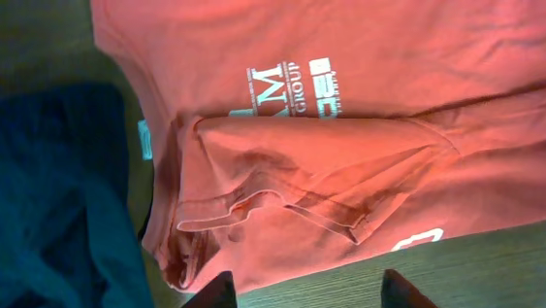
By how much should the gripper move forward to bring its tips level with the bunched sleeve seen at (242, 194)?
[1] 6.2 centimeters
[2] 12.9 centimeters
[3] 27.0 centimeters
2
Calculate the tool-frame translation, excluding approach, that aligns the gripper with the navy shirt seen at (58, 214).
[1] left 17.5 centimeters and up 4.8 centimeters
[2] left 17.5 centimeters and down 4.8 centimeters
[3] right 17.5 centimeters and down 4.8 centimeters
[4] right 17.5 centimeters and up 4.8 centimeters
2
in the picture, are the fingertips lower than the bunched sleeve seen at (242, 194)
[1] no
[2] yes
2
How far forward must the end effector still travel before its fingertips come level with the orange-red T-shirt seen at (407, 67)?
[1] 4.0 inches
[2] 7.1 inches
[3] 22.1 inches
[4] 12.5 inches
2
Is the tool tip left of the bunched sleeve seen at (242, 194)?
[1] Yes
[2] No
2
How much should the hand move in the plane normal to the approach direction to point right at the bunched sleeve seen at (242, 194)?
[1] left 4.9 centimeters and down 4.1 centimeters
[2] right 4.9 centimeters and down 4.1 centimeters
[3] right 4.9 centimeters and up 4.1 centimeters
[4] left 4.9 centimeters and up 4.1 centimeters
1
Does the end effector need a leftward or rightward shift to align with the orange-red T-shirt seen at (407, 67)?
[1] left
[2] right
2
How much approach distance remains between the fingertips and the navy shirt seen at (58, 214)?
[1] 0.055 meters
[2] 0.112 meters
2
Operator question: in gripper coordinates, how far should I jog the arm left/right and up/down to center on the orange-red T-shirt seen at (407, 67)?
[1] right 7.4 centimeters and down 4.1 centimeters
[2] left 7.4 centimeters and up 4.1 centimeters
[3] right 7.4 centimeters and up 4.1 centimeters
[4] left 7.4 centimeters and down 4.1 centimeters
3
